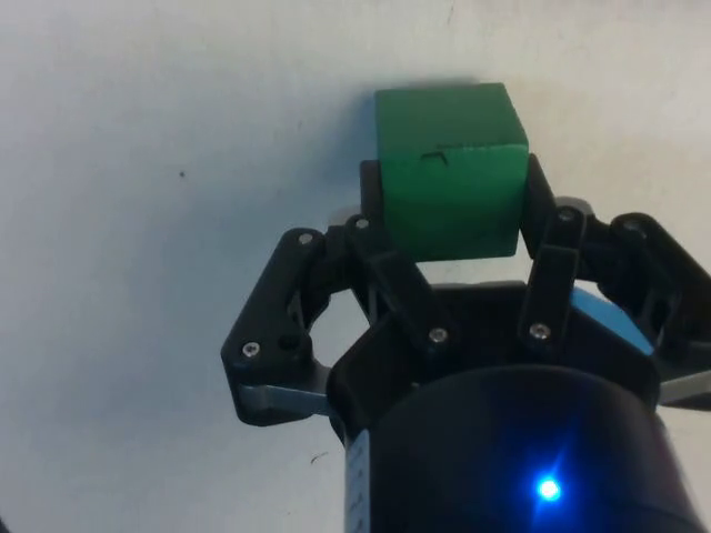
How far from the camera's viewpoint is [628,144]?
300 millimetres

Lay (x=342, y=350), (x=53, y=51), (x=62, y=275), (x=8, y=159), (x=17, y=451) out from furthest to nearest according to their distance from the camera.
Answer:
(x=17, y=451) → (x=342, y=350) → (x=62, y=275) → (x=8, y=159) → (x=53, y=51)

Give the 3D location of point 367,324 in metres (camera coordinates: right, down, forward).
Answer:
(0.005, 0.025, 0.362)

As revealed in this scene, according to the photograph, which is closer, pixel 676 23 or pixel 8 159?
pixel 676 23

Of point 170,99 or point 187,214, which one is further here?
point 187,214

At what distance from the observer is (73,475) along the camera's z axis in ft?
1.438

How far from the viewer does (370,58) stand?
270 millimetres

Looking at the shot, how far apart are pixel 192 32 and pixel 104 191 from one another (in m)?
0.086

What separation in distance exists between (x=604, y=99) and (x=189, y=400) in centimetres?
27.4

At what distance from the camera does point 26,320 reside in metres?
0.351

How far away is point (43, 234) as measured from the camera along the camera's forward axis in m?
0.318

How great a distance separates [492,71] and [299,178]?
0.094 m

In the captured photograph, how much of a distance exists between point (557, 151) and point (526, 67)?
0.044m

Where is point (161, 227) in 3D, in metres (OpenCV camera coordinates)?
(-0.092, -0.024, 0.317)

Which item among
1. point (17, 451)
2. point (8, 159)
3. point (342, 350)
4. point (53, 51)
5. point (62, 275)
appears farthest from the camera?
point (17, 451)

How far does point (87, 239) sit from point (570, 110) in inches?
8.90

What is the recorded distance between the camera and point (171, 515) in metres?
0.474

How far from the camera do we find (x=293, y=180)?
0.304 metres

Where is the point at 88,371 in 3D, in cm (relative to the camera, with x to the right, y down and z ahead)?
(-15.0, 5.2, 37.8)

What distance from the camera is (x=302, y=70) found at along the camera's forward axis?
0.890ft

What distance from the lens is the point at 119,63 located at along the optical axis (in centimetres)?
26.7

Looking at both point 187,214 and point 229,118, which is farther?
point 187,214

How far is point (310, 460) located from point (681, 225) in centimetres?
26.1
